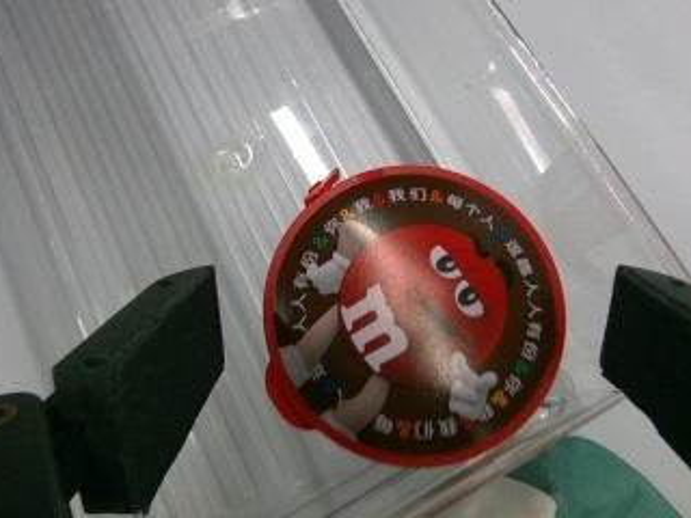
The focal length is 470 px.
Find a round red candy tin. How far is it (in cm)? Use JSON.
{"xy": [413, 309], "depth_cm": 9.6}
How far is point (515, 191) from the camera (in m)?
0.19
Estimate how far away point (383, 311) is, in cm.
9.5
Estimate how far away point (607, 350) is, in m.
0.10
